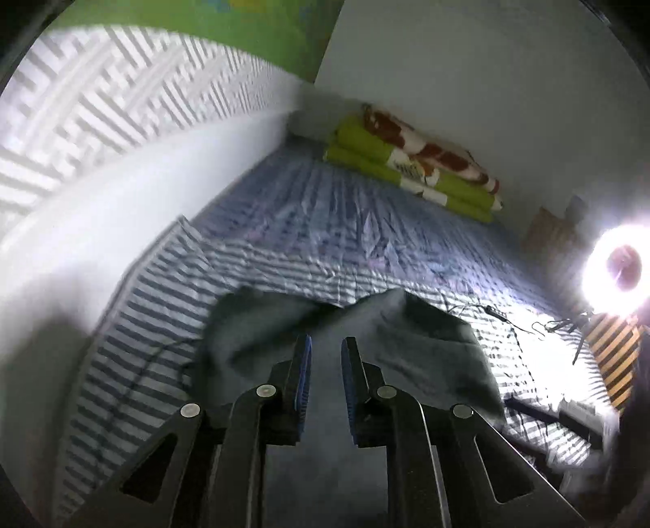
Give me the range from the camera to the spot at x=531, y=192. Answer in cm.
119.1 cm
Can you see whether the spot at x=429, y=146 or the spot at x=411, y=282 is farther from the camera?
the spot at x=429, y=146
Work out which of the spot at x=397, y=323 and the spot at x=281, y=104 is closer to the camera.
the spot at x=397, y=323
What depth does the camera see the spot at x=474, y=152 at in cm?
113.7 cm
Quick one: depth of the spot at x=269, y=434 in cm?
6.2 cm
